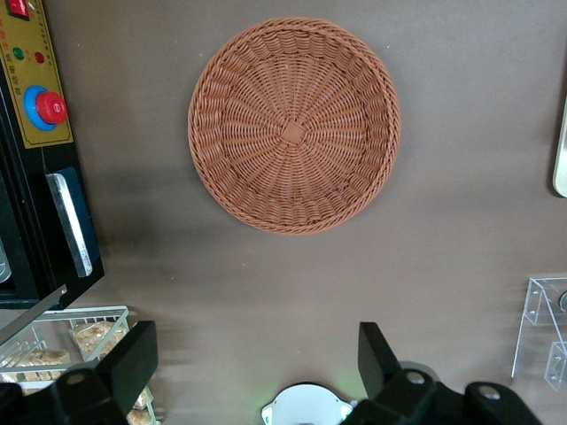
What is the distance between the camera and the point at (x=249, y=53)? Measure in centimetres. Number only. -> 46.8
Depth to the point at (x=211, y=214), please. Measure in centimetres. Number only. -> 58.1
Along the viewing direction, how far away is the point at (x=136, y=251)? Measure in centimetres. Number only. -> 61.2
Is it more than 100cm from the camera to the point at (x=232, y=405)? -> No.
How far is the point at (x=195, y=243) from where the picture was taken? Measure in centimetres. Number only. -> 60.2
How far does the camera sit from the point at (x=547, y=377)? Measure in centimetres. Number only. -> 59.4
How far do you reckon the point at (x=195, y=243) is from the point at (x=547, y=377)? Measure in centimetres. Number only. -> 65.5
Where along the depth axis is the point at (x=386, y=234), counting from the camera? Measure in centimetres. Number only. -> 57.9
